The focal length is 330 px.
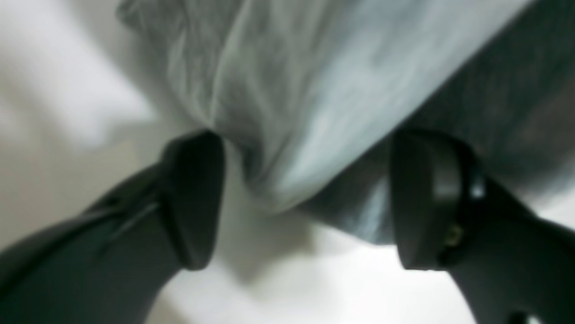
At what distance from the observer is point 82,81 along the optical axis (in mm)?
138

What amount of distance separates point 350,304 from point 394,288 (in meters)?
0.02

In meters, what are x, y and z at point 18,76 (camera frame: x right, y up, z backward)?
(-0.102, 0.033, -0.134)

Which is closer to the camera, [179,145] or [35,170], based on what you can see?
[179,145]

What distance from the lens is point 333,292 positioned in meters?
0.13

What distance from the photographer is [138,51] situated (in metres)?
0.14

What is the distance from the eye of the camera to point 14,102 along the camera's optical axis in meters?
0.13

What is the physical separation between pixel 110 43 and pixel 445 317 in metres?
0.18

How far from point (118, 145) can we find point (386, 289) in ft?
0.41

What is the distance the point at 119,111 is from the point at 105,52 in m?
0.03

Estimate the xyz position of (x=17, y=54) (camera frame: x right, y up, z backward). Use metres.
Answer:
(-0.104, 0.042, -0.136)

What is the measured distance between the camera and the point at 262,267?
5.13 inches

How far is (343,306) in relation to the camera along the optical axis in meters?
0.13

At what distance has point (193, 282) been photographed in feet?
0.41

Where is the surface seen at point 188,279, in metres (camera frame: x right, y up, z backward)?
(-0.037, -0.044, -0.126)

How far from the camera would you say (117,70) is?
0.462 feet

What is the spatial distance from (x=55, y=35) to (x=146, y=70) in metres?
0.04

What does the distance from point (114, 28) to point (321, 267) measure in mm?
132

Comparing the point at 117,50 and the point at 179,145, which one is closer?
the point at 179,145

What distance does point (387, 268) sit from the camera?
136 millimetres
